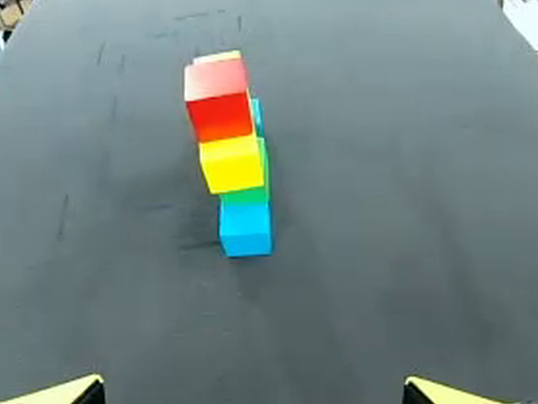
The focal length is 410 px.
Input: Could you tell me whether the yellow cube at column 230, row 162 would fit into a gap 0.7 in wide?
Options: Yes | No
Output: No
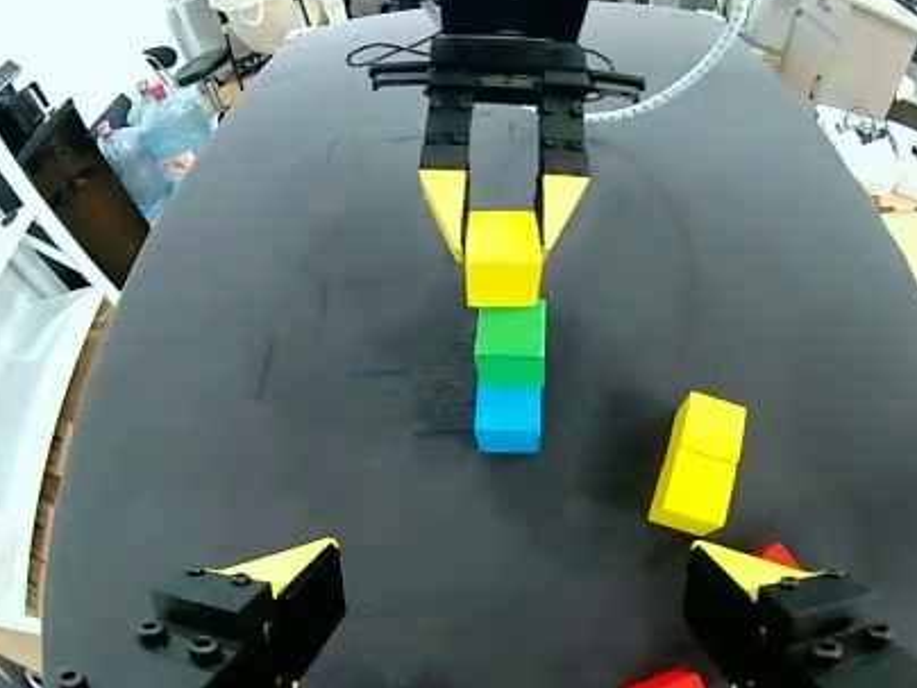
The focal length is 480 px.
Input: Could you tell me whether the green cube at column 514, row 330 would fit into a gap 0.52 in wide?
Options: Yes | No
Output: No
